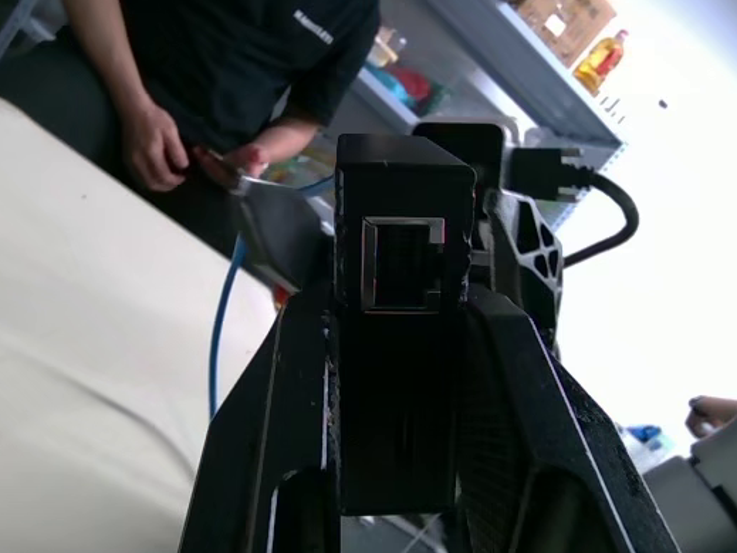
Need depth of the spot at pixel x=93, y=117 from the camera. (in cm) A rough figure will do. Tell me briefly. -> The spot at pixel x=93, y=117 is at a depth of 82 centimeters.
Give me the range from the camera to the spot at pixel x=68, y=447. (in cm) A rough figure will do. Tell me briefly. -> Relative to the camera, the spot at pixel x=68, y=447 sits at a depth of 26 centimeters.
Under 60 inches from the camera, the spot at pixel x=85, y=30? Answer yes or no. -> yes
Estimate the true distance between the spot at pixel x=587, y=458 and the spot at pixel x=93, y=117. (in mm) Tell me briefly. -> The spot at pixel x=587, y=458 and the spot at pixel x=93, y=117 are 917 millimeters apart.
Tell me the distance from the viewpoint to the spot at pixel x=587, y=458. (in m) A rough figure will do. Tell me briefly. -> The z-distance from the camera to the spot at pixel x=587, y=458 is 0.06 meters.
